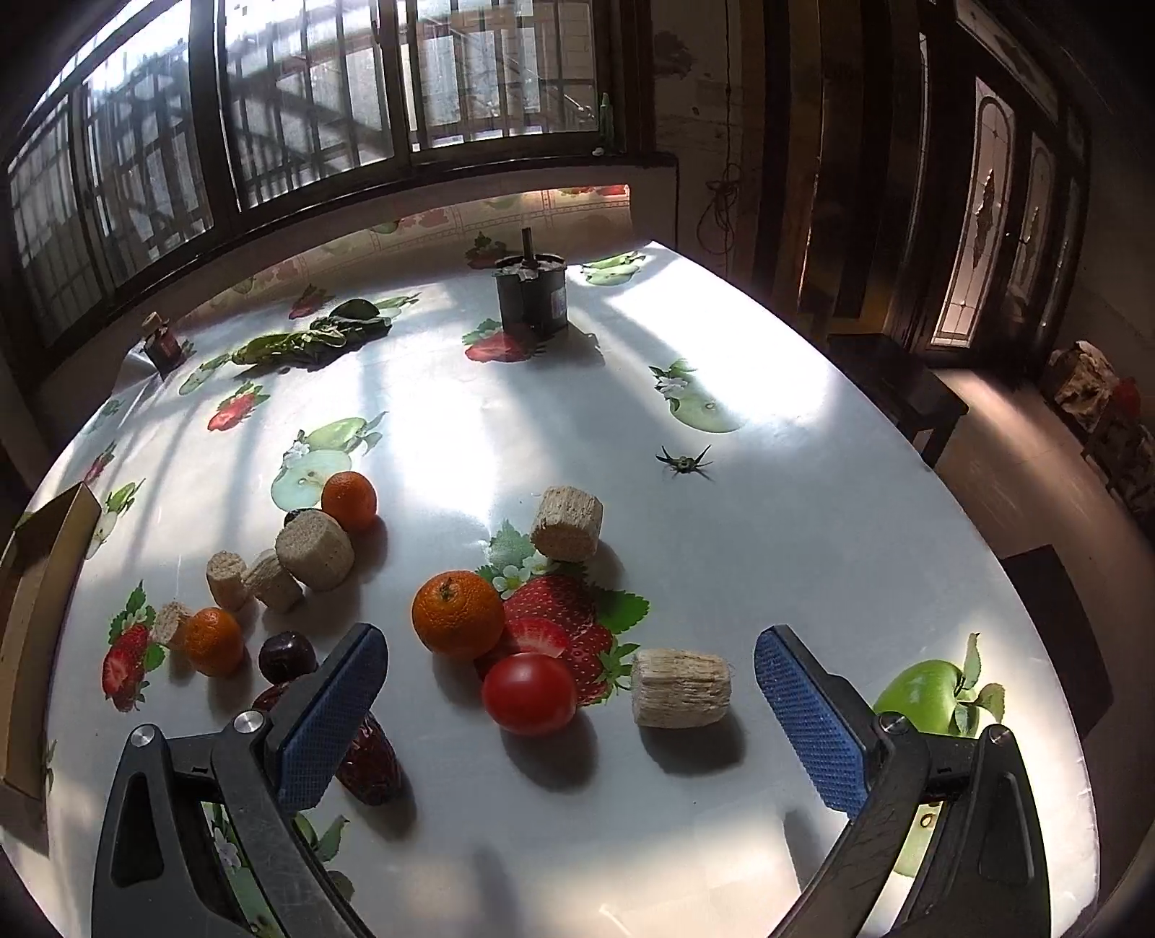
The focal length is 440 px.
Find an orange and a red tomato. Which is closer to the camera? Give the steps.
Orange: at (457, 614), depth ≈ 15.1 cm
Red tomato: at (529, 693), depth ≈ 13.1 cm
Compare the depths: 13.1 < 15.1
Closer to the camera: red tomato
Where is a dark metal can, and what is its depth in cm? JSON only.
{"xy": [531, 300], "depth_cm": 33.0}
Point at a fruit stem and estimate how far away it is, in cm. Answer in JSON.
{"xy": [683, 460], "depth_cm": 23.6}
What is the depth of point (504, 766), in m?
0.135
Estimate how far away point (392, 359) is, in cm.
34.7
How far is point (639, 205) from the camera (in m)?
1.080
